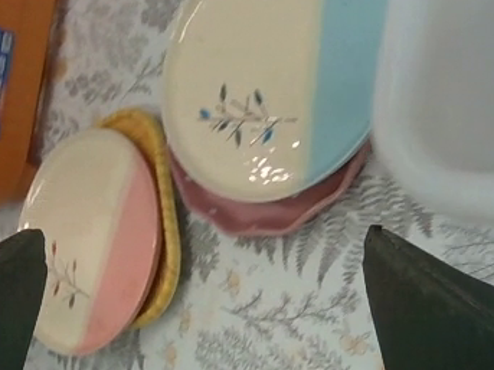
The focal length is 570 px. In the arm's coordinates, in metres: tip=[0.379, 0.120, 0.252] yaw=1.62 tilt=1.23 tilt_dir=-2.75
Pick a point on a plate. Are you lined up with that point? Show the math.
Plate: pixel (277, 33)
Going straight down, the gripper lands at: (492, 270)
Error right in the image ≈ -0.118 m
Error up in the image ≈ 0.168 m
Image right, in the arm's axes = (cos(yaw), sin(yaw)) = (cos(1.62), sin(1.62)) = (-0.049, 0.999)
Image up, in the arm's axes = (-sin(yaw), cos(yaw)) = (-0.999, -0.049)
Move = error right × image right + error up × image up = -0.118 × (-0.049, 0.999) + 0.168 × (-0.999, -0.049) = (-0.162, -0.126) m
New position = tip + move = (0.379, 0.120) + (-0.162, -0.126) = (0.217, -0.006) m
Distance to move = √((-0.162)² + (-0.126)²) = 0.205 m
Lined up (within 0.02 m)? 0.205 ≥ 0.02, so no
